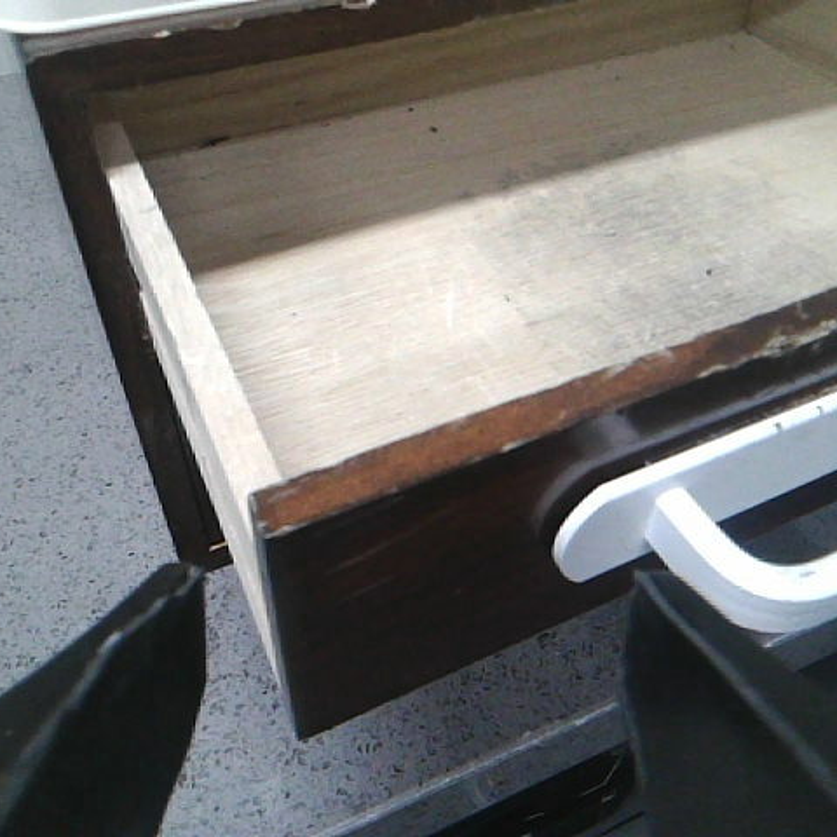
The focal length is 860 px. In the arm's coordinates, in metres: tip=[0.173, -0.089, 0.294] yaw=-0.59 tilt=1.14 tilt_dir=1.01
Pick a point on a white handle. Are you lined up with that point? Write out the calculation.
White handle: at (665, 506)
Where the gripper would land if lowered straight down: (419, 833)
Error right in the image ≈ 0.047 m
Error up in the image ≈ 0.043 m
Image right, in the arm's axes = (cos(yaw), sin(yaw)) = (cos(-0.59), sin(-0.59)) = (0.831, -0.556)
Image up, in the arm's axes = (-sin(yaw), cos(yaw)) = (0.556, 0.831)
Move = error right × image right + error up × image up = 0.047 × (0.831, -0.556) + 0.043 × (0.556, 0.831) = (0.063, 0.010) m
Goal = tip + move = (0.173, -0.089) + (0.063, 0.010) = (0.236, -0.079) m
Distance to move = √(0.063² + 0.010²) = 0.064 m
Lined up (within 0.02 m)? 0.064 ≥ 0.02, so no
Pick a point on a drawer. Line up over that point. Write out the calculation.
Drawer: at (424, 253)
Where the gripper would land if lowered straight down: (419, 833)
Error right in the image ≈ 0.000 m
Error up in the image ≈ 0.182 m
Image right, in the arm's axes = (cos(yaw), sin(yaw)) = (cos(-0.59), sin(-0.59)) = (0.831, -0.556)
Image up, in the arm's axes = (-sin(yaw), cos(yaw)) = (0.556, 0.831)
Move = error right × image right + error up × image up = 0.000 × (0.831, -0.556) + 0.182 × (0.556, 0.831) = (0.101, 0.151) m
Goal = tip + move = (0.173, -0.089) + (0.101, 0.151) = (0.274, 0.062) m
Distance to move = √(0.101² + 0.151²) = 0.182 m
Lined up to begin with (within 0.02 m)? 0.182 ≥ 0.02, so no
